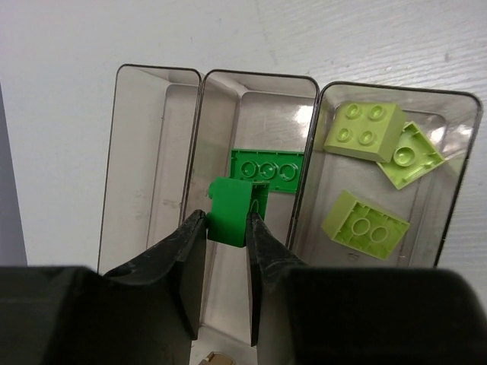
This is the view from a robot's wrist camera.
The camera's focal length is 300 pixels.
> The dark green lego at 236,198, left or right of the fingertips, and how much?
Right: 0.5 centimetres.
